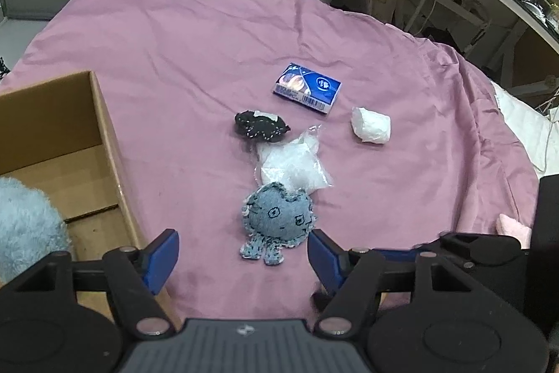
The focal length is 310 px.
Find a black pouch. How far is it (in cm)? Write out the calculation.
Position in the image: (260, 125)
Edges: (234, 122), (287, 131)
Apparent size = √((287 − 234)² + (131 − 122)²) = 54 px
True size ≈ 5.4 cm
Depth = focal length × true size / apparent size = 310 × 5.4 / 54 = 31.0 cm
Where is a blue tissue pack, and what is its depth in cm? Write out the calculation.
Position in the image: (307, 88)
Edges: (279, 76), (336, 99)
Apparent size = √((336 − 279)² + (99 − 76)²) = 61 px
True size ≈ 7.4 cm
Depth = focal length × true size / apparent size = 310 × 7.4 / 61 = 37.6 cm
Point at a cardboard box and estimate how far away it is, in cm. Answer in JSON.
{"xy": [26, 133], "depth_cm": 22.1}
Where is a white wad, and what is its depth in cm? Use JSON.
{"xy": [371, 125], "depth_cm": 32.5}
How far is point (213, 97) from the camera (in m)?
0.347
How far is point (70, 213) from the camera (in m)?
0.236
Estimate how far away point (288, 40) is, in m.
0.447
